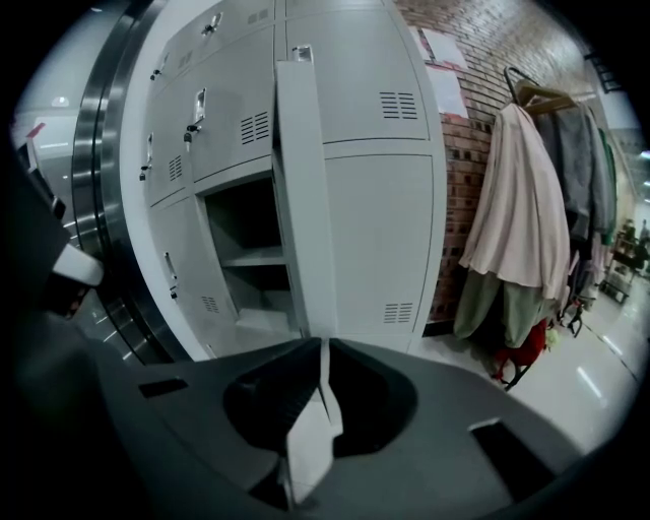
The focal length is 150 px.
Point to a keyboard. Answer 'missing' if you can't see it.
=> missing
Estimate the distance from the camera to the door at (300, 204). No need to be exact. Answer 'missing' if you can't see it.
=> 0.08 m.
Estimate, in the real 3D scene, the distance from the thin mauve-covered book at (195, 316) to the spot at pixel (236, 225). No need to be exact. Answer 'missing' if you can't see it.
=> missing
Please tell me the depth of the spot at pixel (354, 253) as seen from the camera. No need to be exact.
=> 0.30 m.
